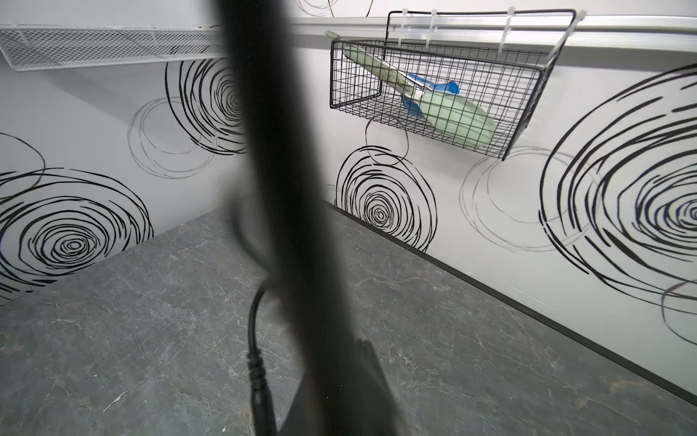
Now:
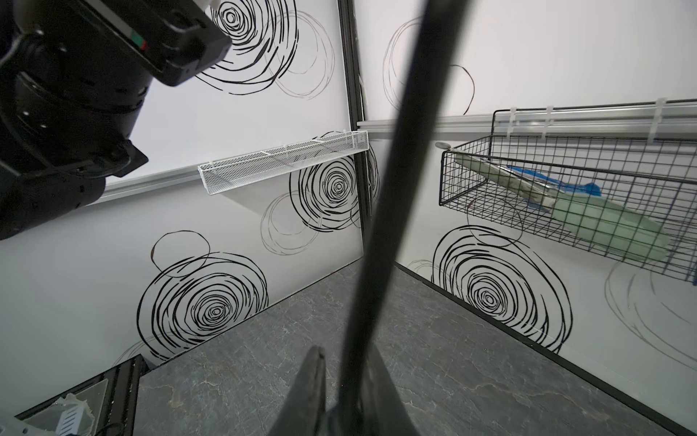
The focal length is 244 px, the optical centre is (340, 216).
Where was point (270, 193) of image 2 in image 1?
[137, 95]
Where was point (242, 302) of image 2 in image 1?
[114, 233]
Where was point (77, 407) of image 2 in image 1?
out of view
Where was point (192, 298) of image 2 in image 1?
[27, 228]
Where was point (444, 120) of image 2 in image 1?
[348, 21]
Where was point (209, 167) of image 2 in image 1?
[12, 33]
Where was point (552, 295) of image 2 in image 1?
[425, 205]
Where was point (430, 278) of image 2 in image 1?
[334, 202]
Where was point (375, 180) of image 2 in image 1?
hidden
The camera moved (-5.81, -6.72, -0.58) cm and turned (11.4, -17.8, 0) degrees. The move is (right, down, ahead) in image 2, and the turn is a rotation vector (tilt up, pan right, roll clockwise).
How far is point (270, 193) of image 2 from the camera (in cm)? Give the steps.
In image 1: (137, 95)
Lens distortion: small, but non-square pixels can throw off triangulation
Depth ≈ 70.3 cm
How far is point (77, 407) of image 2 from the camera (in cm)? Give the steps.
In image 1: out of view, so can't triangulate
Depth ≈ 50.4 cm
